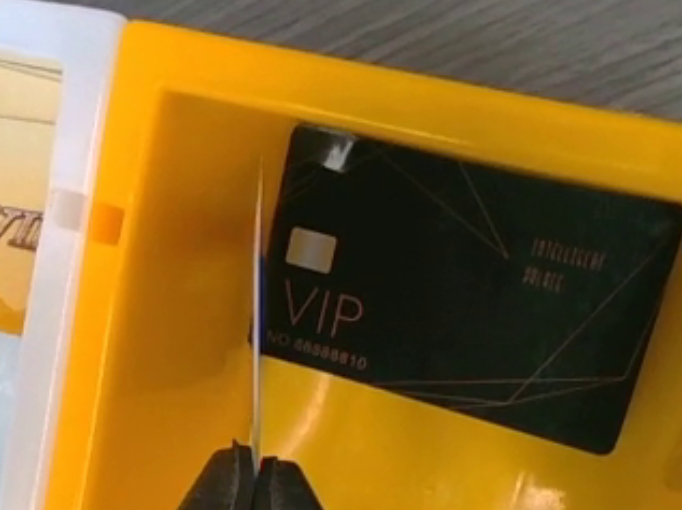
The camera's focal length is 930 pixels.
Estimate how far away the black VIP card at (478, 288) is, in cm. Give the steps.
Physical span ≈ 8.5 cm
Edge pixels: (271, 237), (651, 332)
Span in the image = √((651 − 271)² + (332 − 237)²) = 392 px
Depth = focal length × physical span ÷ span in the image = 930 × 8.5 ÷ 392 = 20.2 cm
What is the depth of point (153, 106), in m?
0.158
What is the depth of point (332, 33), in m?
0.226
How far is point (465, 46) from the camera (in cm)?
21.4
